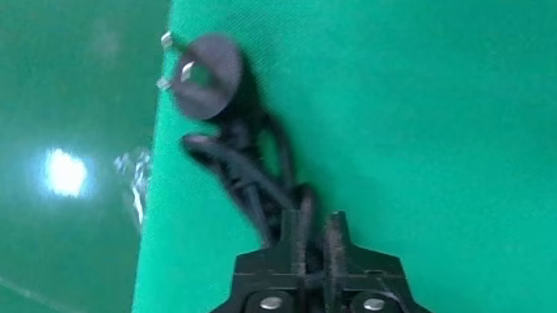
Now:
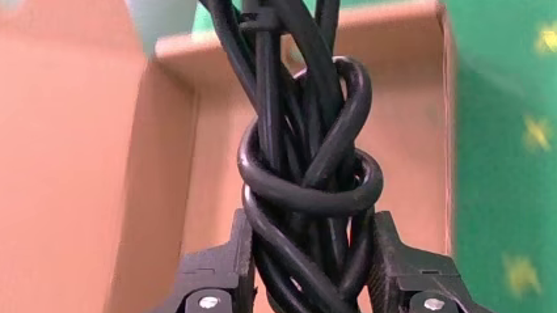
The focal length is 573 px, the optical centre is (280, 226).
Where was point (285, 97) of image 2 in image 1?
moved
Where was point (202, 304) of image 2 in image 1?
on the gripper
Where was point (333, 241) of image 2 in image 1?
moved
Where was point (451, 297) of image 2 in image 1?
on the gripper
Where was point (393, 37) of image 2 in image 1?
out of view
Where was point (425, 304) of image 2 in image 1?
on the gripper
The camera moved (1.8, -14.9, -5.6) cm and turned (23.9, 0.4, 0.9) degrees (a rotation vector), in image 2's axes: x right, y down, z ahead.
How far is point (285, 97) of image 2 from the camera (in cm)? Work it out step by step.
In image 1: it moved, so can't triangulate
Estimated depth ≈ 14.7 cm
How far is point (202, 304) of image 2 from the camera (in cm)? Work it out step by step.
In image 1: it moves with the camera, so can't triangulate
Estimated depth ≈ 11.7 cm
